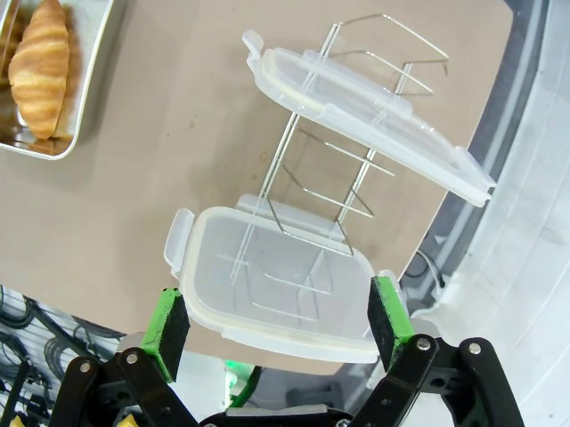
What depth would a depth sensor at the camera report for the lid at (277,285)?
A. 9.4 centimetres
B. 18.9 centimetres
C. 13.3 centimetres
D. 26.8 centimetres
D
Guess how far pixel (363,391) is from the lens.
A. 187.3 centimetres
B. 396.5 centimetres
A
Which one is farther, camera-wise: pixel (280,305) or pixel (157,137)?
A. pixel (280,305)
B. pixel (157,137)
B
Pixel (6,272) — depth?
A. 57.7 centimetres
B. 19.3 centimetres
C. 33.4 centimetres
C
